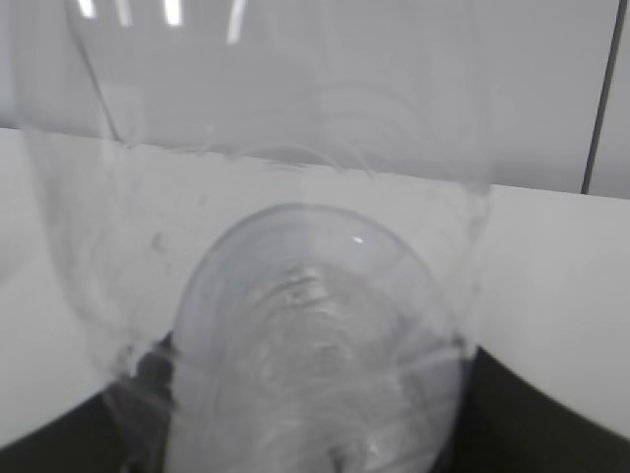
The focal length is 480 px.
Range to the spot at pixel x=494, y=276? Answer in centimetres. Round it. 26 cm or so.
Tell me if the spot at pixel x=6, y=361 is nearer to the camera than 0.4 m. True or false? True.
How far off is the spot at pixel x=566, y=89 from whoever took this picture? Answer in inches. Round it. I'd estimate 11 in.
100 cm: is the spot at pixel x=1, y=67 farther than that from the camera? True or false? False.
